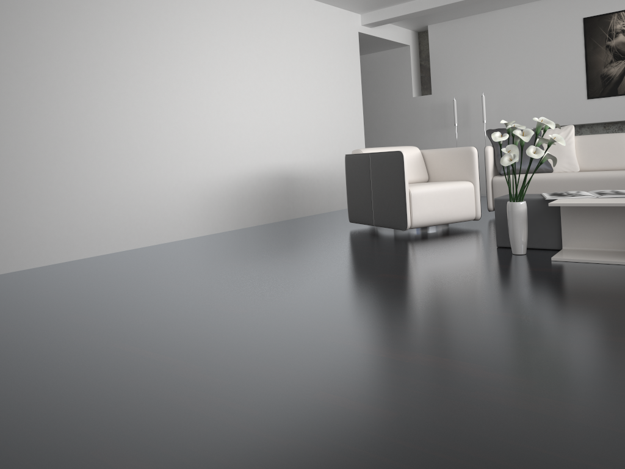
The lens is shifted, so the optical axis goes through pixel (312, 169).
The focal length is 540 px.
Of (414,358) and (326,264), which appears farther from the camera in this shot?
(326,264)

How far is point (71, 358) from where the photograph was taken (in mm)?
1845

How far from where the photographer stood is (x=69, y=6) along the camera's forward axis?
3996 millimetres

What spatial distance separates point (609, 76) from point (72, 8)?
19.4 ft

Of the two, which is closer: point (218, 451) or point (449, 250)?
point (218, 451)

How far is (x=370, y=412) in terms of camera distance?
1.33 meters

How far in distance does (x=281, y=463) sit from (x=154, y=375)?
2.20 feet

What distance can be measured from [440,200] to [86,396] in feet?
10.4

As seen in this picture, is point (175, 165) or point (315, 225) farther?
point (315, 225)

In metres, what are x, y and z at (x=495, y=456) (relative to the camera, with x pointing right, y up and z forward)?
(0.38, -0.59, 1.10)

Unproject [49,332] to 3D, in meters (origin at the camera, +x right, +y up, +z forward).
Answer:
(-1.06, -0.66, 2.17)

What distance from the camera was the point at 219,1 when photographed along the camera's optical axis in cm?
516

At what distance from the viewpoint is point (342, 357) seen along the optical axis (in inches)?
67.0

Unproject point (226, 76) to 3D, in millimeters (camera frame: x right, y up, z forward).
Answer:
(-829, 902, 5194)

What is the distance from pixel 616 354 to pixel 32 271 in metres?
3.43

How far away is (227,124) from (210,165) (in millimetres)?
456

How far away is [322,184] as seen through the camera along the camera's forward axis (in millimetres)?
6309

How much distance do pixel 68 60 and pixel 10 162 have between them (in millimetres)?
868

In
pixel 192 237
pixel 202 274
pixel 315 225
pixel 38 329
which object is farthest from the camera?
pixel 315 225

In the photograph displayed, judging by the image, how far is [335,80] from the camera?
6594 millimetres

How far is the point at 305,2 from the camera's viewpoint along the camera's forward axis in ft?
20.3

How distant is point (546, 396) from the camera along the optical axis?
135 centimetres

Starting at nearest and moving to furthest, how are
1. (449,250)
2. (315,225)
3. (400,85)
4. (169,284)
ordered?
1. (169,284)
2. (449,250)
3. (315,225)
4. (400,85)
